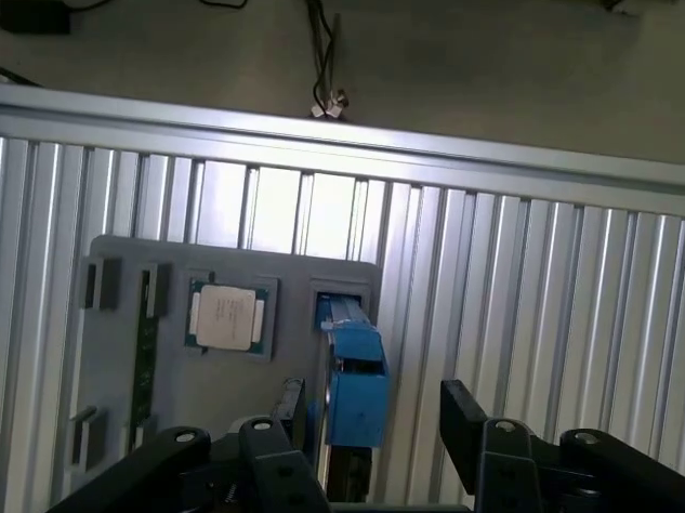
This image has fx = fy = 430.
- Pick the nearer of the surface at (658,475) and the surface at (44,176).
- The surface at (658,475).
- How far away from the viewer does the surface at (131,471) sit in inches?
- Approx. 3.2 inches.
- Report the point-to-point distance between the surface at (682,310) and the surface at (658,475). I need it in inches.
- Approx. 11.7 inches.
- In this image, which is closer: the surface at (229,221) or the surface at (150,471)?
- The surface at (150,471).
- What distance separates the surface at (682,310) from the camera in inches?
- Approx. 12.3 inches.
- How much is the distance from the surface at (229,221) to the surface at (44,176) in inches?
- Approx. 5.4 inches.
